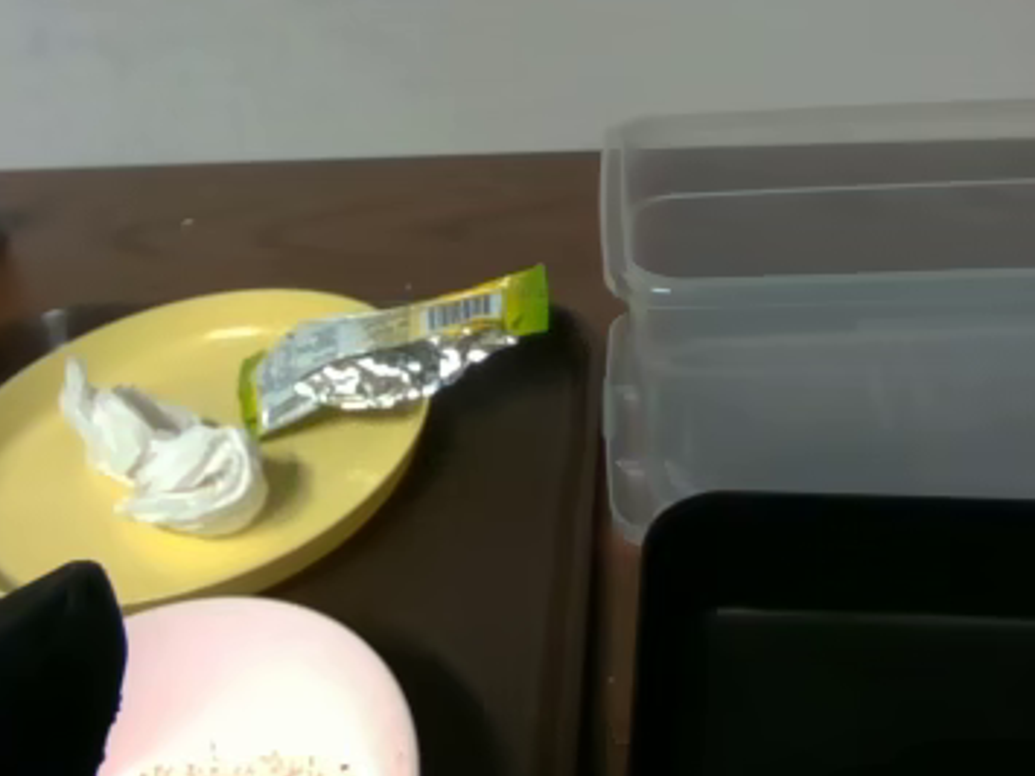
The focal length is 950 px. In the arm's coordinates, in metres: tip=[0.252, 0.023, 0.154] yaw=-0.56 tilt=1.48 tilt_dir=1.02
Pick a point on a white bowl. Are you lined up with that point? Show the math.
White bowl: at (243, 710)
Where the gripper would land if lowered vertically: below the picture
Error right in the picture ≈ -0.102 m
Error up in the picture ≈ 0.101 m
Picture right, in the arm's axes = (cos(yaw), sin(yaw)) = (cos(-0.56), sin(-0.56)) = (0.847, -0.531)
Picture up, in the arm's axes = (-sin(yaw), cos(yaw)) = (0.531, 0.847)
Move = error right × picture right + error up × picture up = -0.102 × (0.847, -0.531) + 0.101 × (0.531, 0.847) = (-0.033, 0.140) m
Goal = tip + move = (0.252, 0.023) + (-0.033, 0.140) = (0.219, 0.163) m
Length of the move = √((-0.033)² + 0.140²) = 0.144 m
Lined up (within 0.02 m)? 0.144 ≥ 0.02, so no
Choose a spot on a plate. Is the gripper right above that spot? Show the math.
Plate: at (18, 468)
Where the gripper would land if lowered vertically: below the picture
Error right in the picture ≈ -0.226 m
Error up in the picture ≈ 0.215 m
Picture right, in the arm's axes = (cos(yaw), sin(yaw)) = (cos(-0.56), sin(-0.56)) = (0.847, -0.531)
Picture up, in the arm's axes = (-sin(yaw), cos(yaw)) = (0.531, 0.847)
Move = error right × picture right + error up × picture up = -0.226 × (0.847, -0.531) + 0.215 × (0.531, 0.847) = (-0.077, 0.302) m
Goal = tip + move = (0.252, 0.023) + (-0.077, 0.302) = (0.175, 0.325) m
Length of the move = √((-0.077)² + 0.302²) = 0.312 m
Lined up (within 0.02 m)? 0.312 ≥ 0.02, so no
